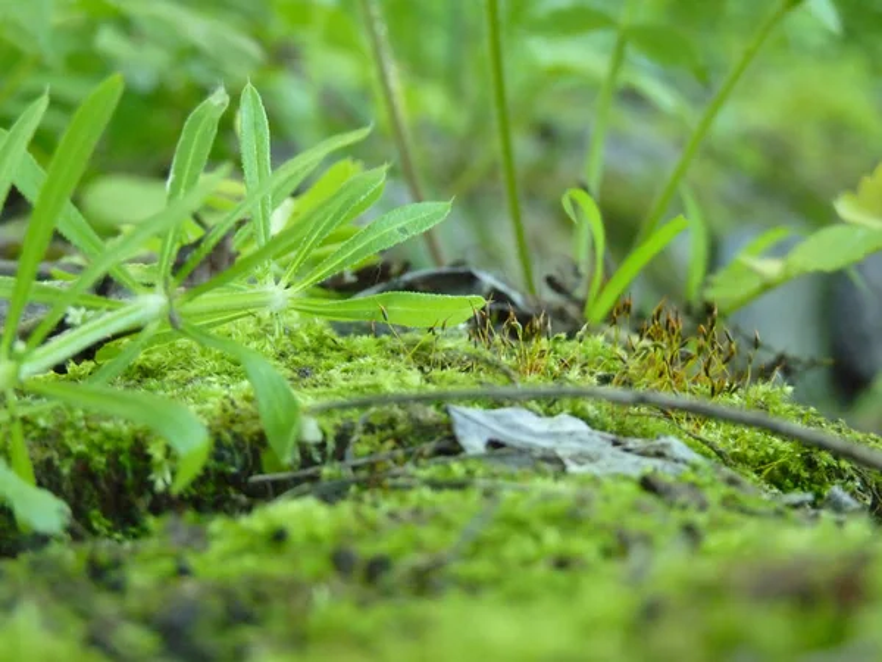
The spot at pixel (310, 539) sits 0.162 meters from the camera.
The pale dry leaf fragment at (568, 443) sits 0.194 meters from the camera.
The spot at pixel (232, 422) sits 0.196 meters from the camera.
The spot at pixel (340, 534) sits 0.162 meters from the camera.
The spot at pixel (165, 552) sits 0.166 meters from the camera.
